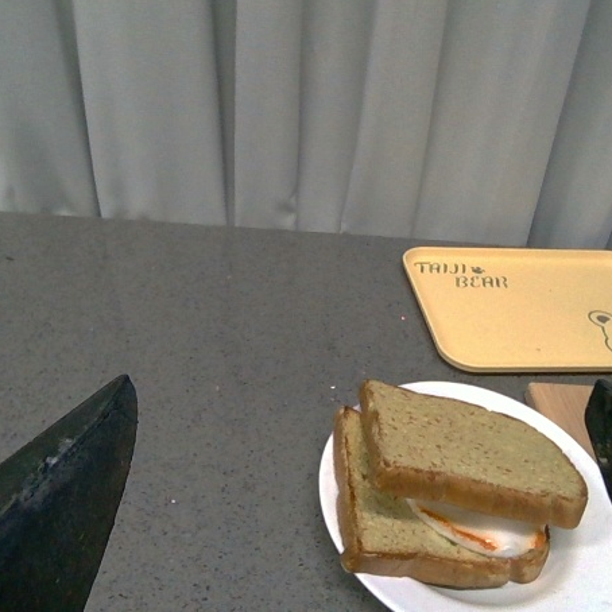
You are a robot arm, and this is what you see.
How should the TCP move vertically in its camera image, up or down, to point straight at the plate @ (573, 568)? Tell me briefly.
Down in the wrist-cam view.
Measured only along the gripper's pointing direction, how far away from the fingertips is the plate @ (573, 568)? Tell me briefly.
About 12.3 centimeters, forward only.
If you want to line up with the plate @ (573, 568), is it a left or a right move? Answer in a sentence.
Pretty sure it's right.
